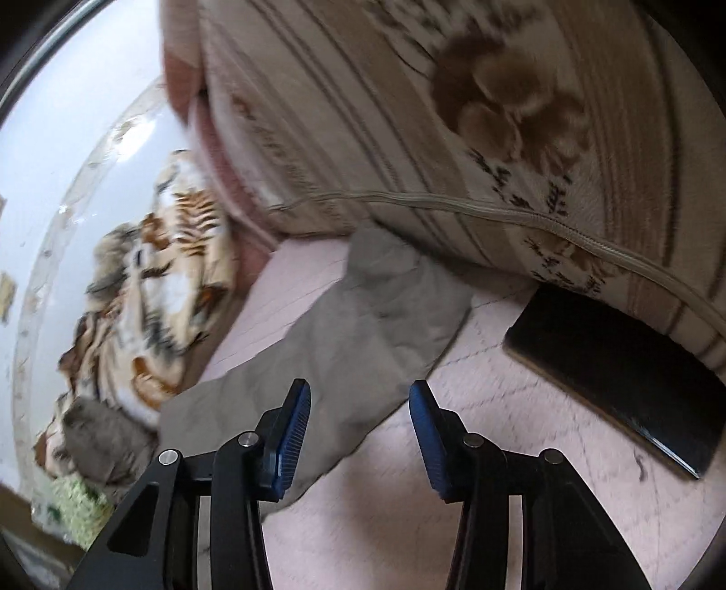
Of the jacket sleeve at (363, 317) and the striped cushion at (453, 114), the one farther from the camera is the jacket sleeve.
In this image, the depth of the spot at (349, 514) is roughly 177 millimetres.
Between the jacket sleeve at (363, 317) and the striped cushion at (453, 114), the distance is 170 millimetres.
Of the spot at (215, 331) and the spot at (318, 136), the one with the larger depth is the spot at (215, 331).
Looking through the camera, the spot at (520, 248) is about 117 millimetres away.
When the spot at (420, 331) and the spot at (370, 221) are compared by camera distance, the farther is the spot at (370, 221).
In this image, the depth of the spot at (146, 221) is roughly 488 millimetres.
